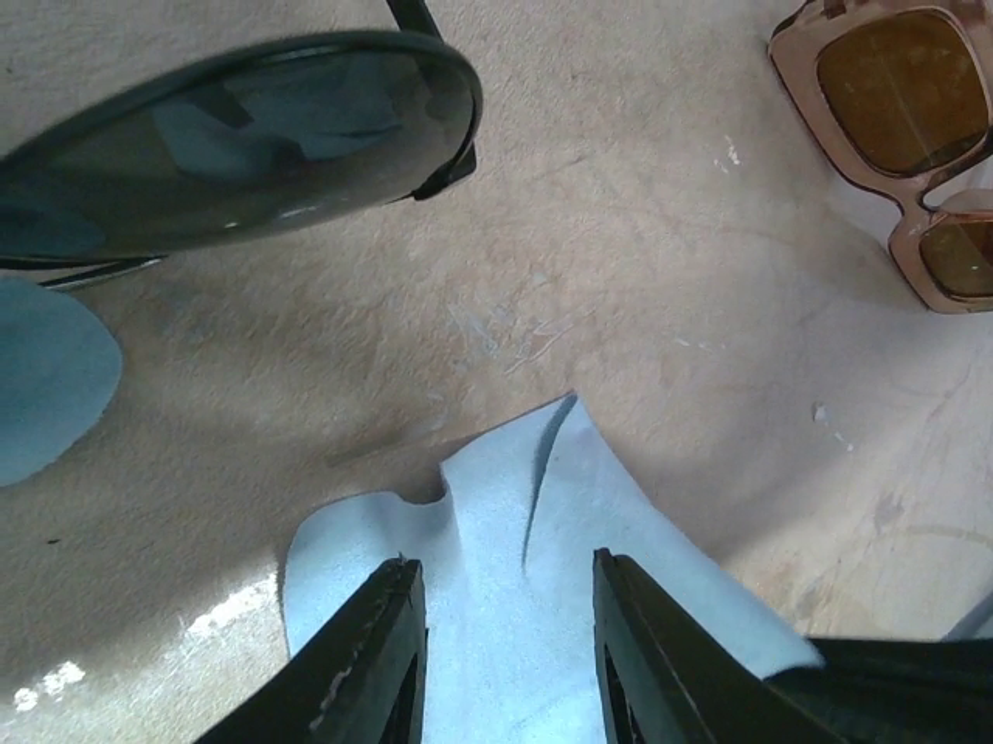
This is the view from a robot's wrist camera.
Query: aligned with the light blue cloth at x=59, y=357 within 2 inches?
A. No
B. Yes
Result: A
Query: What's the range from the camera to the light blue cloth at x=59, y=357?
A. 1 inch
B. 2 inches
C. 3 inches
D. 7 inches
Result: C
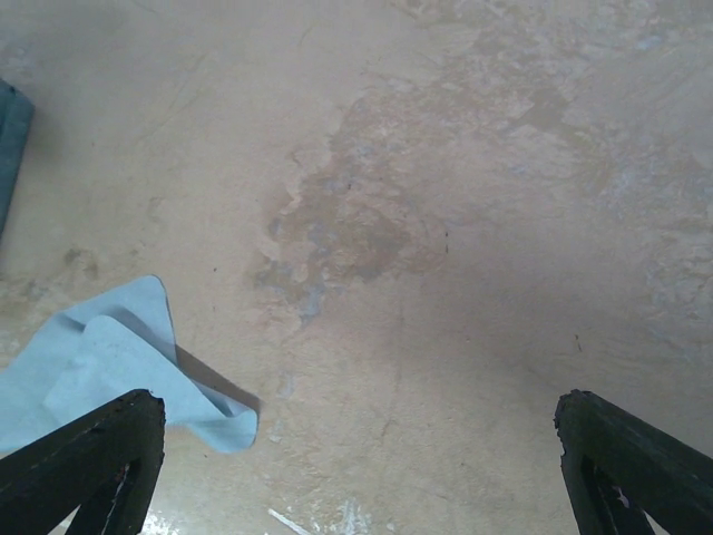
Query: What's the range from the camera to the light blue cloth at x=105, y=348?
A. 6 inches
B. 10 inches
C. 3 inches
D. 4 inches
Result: B
